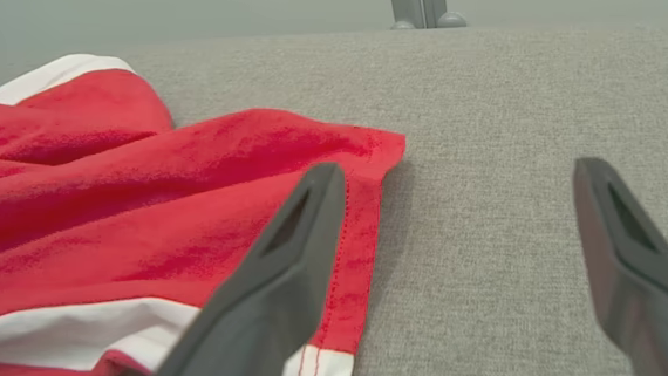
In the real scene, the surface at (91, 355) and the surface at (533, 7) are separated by 64 centimetres, point to point.
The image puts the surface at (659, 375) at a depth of 7 centimetres.
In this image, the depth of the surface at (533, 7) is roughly 69 centimetres.
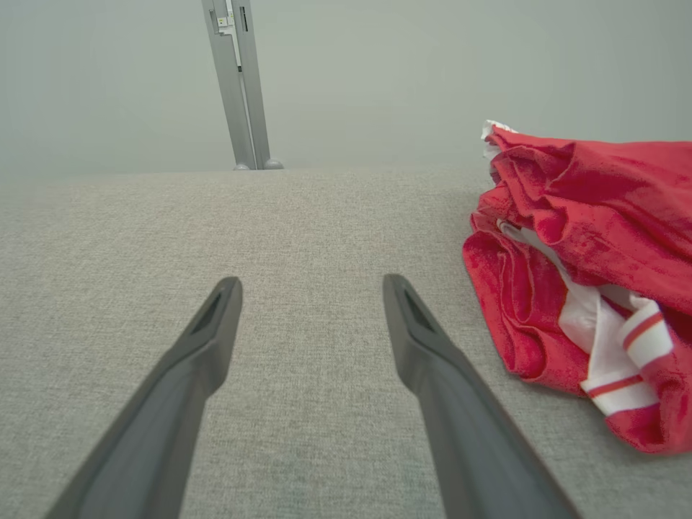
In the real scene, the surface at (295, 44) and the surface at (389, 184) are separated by 39 centimetres, point to point.
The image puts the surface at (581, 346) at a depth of 19 centimetres.
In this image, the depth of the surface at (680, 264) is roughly 17 centimetres.
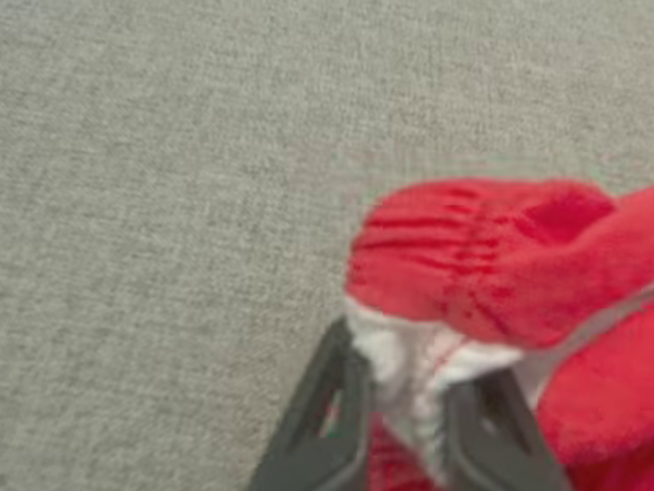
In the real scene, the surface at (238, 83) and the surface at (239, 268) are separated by 5 centimetres, point to point.
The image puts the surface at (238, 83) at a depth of 18 centimetres.
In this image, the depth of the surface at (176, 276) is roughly 13 centimetres.
